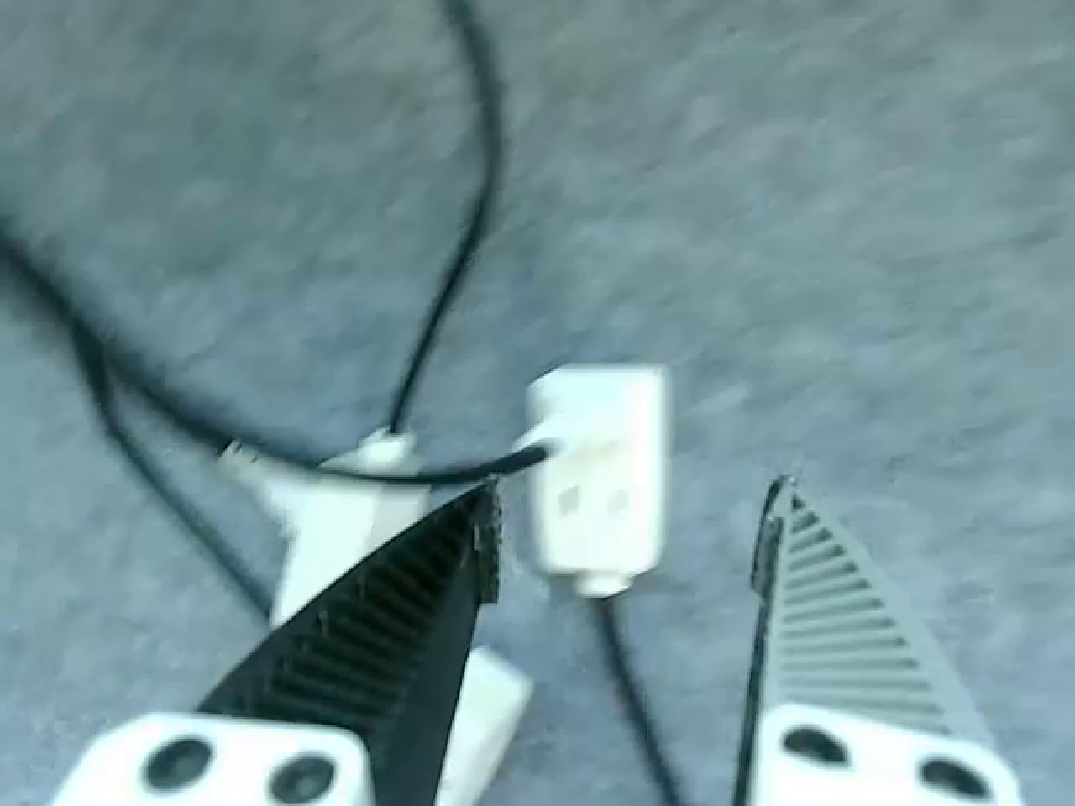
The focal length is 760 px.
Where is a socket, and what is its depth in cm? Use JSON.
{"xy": [598, 479], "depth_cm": 19.9}
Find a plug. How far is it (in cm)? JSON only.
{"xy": [326, 512], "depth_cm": 20.0}
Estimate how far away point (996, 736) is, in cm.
18.9
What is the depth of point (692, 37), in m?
0.197
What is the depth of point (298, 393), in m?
0.242
